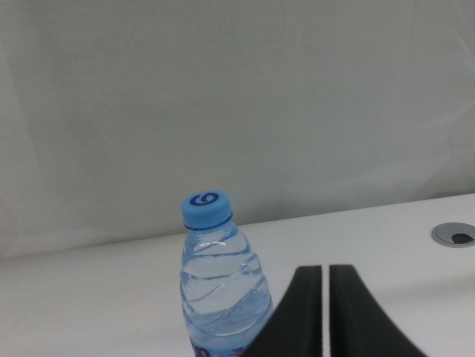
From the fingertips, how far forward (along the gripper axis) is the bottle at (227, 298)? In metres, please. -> About 0.143m along the axis.
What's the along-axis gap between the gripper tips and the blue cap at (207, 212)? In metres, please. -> About 0.149m, forward only.
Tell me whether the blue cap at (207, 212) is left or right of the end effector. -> left
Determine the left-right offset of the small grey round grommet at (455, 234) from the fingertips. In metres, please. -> 0.165m to the right to line up with the small grey round grommet at (455, 234).
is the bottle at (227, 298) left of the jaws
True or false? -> True
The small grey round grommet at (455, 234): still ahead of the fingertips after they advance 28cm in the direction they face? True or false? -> True
